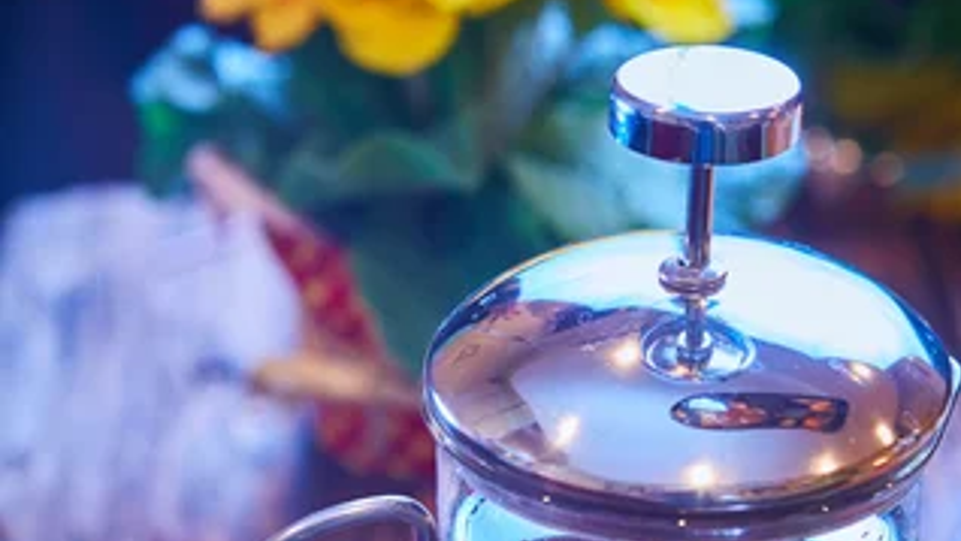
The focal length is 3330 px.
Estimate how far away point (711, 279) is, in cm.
51.9
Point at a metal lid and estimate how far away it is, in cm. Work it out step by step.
Position in the image: (693, 352)
Endpoints: (433, 346), (953, 364)
Size in the image = √((953 − 433)² + (364 − 346)²) = 520 px
True size ≈ 7.9 cm
Distance = focal length × true size / size in the image = 3330 × 7.9 / 520 = 50.6 cm
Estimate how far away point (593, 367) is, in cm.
50.7
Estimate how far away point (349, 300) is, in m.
0.754
